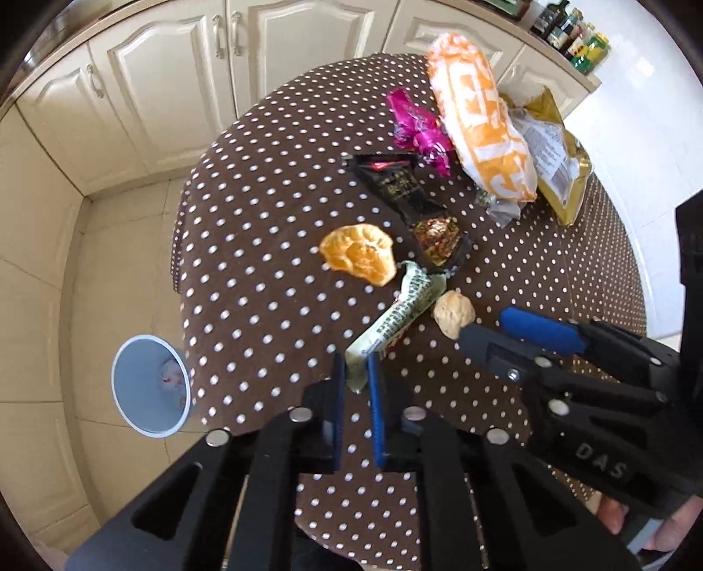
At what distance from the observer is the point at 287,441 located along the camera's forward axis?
2.56 inches

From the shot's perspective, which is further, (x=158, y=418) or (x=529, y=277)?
(x=158, y=418)

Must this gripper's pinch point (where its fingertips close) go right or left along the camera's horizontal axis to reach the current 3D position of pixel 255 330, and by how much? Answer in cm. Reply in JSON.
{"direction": "left", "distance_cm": 5.1}

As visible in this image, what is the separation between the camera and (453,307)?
13.8cm

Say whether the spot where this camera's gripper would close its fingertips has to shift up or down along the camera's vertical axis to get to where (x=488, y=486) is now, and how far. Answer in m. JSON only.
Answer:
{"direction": "down", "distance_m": 0.017}

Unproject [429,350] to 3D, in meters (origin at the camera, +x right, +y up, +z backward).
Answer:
(0.042, -0.033, -0.146)

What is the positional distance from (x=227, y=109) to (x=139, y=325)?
2.543ft

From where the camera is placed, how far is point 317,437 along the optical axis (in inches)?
2.86

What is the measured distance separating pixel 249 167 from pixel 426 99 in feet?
0.617

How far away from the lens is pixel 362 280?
0.149m

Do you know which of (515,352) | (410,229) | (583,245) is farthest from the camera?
(583,245)

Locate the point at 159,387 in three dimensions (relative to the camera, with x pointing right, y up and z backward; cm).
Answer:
(-59.8, -29.0, -63.2)

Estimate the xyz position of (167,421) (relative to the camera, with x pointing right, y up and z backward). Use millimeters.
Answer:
(-518, -355, -553)

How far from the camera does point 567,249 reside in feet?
0.658

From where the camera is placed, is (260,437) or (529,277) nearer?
(260,437)

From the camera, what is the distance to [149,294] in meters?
0.750

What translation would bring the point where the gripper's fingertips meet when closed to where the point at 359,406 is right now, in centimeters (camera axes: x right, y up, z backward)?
(0.3, -2.4, 0.0)

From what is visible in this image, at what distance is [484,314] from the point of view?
161 millimetres

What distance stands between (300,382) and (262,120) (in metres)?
0.189

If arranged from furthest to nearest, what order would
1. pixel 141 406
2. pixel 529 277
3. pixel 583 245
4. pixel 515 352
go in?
pixel 141 406, pixel 583 245, pixel 529 277, pixel 515 352

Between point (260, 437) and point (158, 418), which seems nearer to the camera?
point (260, 437)

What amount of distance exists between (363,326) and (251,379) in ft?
0.214

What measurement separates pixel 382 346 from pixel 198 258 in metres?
0.112

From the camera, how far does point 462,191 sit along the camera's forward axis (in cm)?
18.5

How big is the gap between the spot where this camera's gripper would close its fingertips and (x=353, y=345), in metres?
0.009

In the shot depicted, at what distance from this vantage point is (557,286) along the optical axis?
183 mm

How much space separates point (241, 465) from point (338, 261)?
108 millimetres
